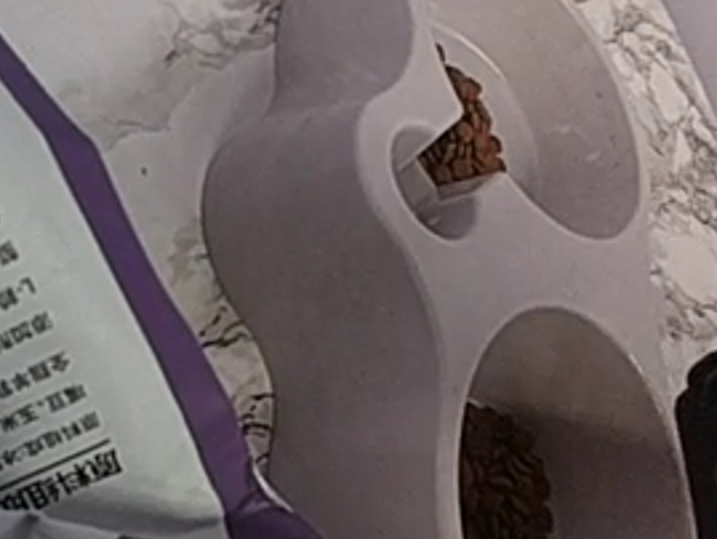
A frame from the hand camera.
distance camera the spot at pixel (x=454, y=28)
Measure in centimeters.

35.2 centimetres

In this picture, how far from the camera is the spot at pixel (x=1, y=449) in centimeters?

11.0 centimetres

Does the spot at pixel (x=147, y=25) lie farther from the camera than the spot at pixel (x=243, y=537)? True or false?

True

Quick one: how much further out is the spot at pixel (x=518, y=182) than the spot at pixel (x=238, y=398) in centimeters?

11.3 centimetres

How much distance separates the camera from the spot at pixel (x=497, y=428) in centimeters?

29.8 centimetres

